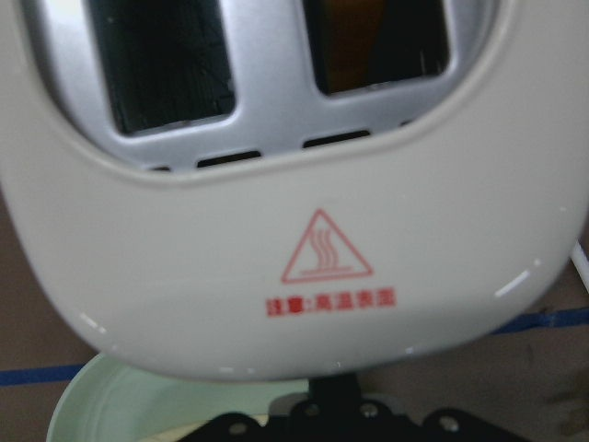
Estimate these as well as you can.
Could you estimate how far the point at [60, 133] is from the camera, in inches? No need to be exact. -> 3 inches
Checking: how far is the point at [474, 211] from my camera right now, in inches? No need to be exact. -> 3 inches
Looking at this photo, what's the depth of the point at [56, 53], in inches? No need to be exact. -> 3 inches
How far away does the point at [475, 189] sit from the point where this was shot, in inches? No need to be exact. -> 3 inches
